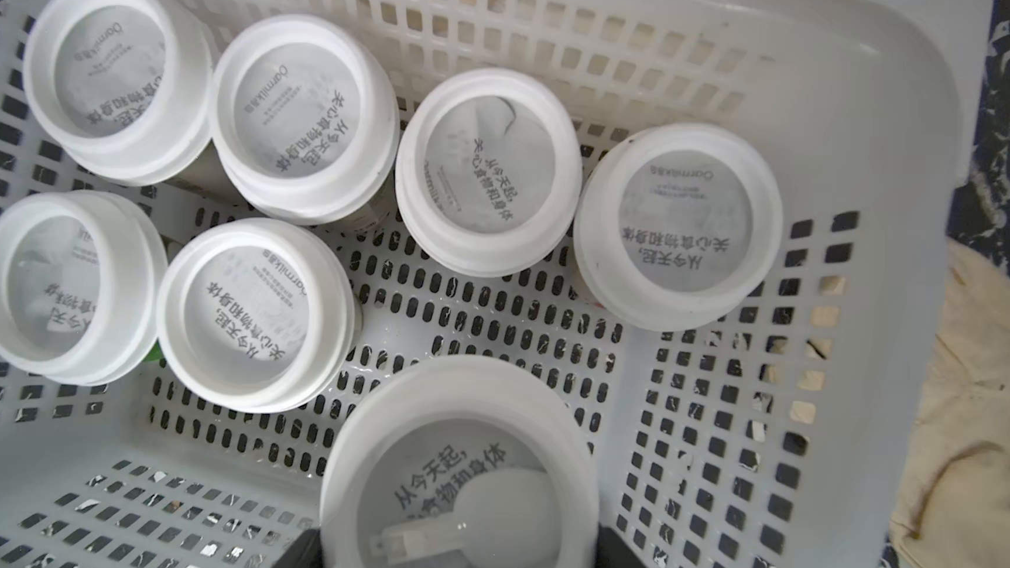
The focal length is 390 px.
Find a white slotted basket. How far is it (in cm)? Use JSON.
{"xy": [95, 498], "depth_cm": 18.6}
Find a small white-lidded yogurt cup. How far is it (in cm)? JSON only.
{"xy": [72, 262], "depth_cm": 15.7}
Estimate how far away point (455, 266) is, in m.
0.152
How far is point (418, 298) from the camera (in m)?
0.226
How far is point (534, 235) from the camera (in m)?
0.143
